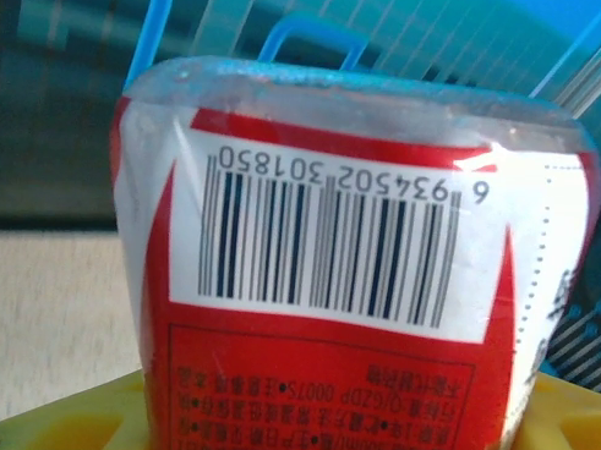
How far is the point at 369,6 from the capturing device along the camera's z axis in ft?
1.602

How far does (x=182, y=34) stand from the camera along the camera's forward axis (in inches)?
16.92

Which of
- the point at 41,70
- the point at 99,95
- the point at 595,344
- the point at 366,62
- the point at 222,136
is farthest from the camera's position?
the point at 595,344

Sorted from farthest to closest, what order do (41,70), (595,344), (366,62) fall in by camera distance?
(595,344) > (366,62) > (41,70)

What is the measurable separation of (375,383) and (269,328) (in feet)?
0.052

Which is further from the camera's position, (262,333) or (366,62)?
(366,62)

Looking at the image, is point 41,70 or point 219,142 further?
point 41,70

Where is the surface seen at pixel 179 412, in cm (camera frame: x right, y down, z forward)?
(-1.6, 2.5, 6.5)

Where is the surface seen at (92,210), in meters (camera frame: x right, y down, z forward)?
(-0.227, -0.016, 0.533)

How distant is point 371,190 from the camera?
5.7cm

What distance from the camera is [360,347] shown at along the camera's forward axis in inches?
2.42

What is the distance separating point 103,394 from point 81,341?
0.410 m

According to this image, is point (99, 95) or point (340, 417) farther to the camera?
point (99, 95)

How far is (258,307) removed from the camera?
0.200 ft

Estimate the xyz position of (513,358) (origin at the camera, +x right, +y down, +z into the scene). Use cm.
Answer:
(2.8, 1.8, 6.1)

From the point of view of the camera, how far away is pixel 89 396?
7.8cm

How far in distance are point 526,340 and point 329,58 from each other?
0.497m

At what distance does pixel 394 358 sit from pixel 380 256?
14 mm

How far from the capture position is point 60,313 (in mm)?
454

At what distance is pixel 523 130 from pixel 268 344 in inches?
1.67

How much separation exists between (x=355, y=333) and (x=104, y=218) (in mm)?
538

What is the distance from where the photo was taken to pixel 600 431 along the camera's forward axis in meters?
0.067

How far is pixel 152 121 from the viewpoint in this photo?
57 millimetres
